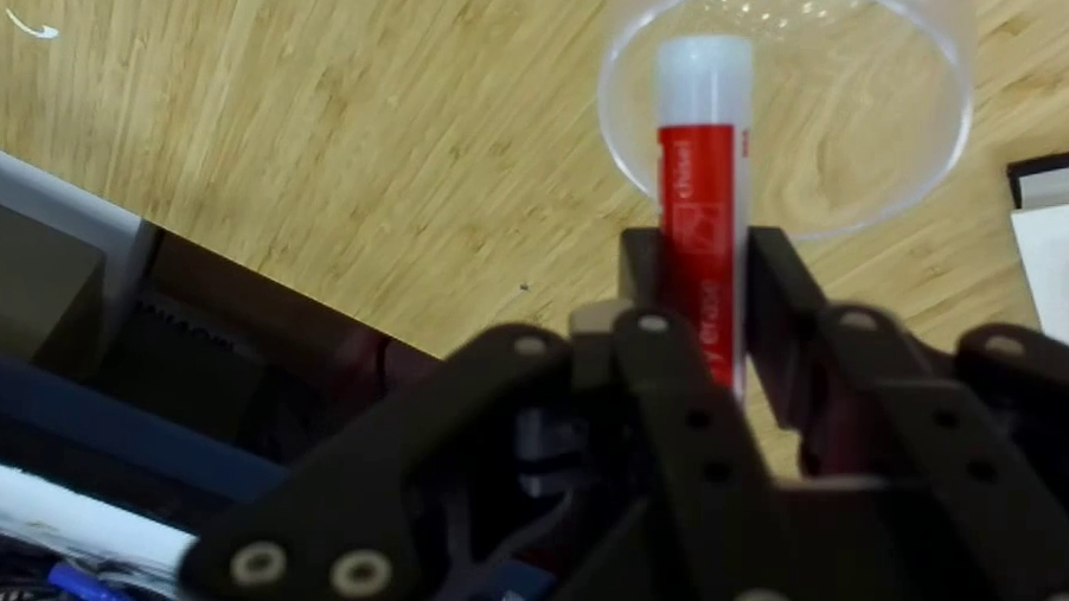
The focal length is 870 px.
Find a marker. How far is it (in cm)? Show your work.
Pixel: (702, 215)
Edge pixels: (661, 216), (747, 216)
Size in pixels = 747 - 661 = 86 px
Real size ≈ 1.6 cm
Distance from the camera = focal length * real size / size in pixels = 870 * 1.6 / 86 = 16.2 cm
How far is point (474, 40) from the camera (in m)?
0.376
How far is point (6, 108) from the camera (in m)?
0.494
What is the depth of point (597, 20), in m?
0.354
